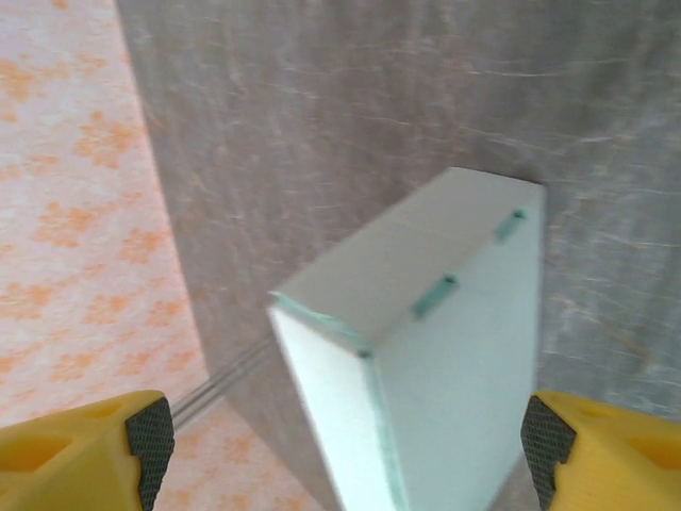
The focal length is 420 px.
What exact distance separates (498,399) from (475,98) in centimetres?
12.3

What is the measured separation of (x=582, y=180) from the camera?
0.146m

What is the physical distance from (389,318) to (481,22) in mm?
109

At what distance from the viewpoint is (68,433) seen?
70mm

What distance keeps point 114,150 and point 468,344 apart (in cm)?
38.9

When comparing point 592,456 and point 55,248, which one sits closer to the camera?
point 592,456

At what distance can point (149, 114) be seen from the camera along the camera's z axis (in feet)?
1.232

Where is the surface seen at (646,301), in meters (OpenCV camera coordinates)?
(0.110, 0.018, 0.151)

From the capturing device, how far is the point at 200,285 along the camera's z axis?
1.717 ft

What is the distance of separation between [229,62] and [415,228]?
0.600 ft

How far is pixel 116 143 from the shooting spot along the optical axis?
0.393 metres

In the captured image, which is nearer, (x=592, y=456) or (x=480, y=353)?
(x=592, y=456)

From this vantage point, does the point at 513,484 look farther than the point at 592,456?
Yes

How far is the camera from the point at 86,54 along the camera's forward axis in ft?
1.090

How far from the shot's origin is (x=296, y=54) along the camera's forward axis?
8.36 inches

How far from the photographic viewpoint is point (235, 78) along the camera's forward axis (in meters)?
0.258

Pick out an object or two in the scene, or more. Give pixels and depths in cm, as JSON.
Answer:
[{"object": "box", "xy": [447, 351], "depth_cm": 12.9}]

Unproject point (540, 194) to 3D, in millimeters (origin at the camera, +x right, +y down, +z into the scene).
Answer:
(73, -22, 155)
